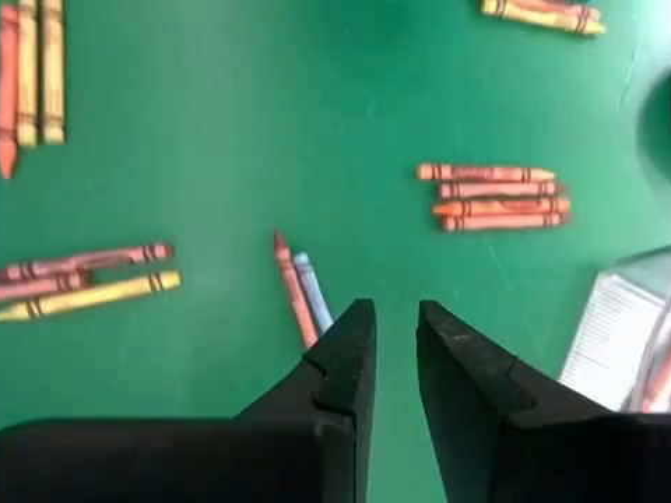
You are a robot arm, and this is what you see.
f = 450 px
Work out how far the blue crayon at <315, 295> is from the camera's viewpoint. 0.260 m
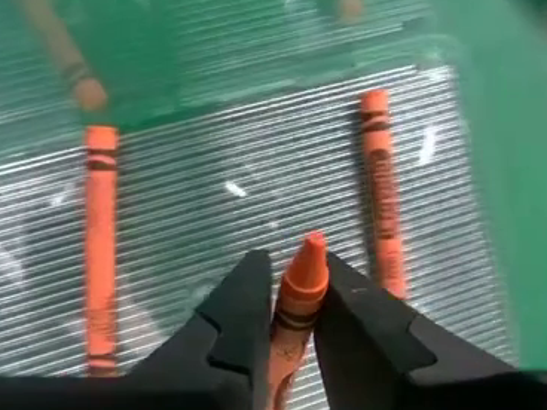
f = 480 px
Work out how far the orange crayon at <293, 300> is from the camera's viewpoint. 0.089 m
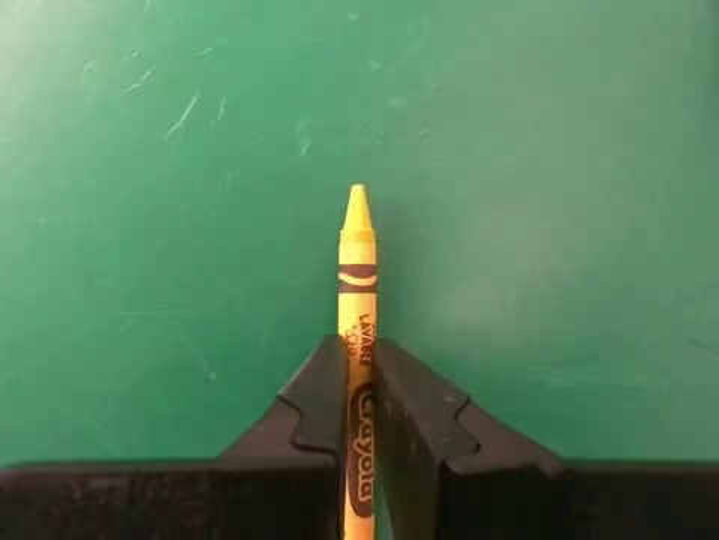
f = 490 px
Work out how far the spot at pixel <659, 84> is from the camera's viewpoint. 0.118 m
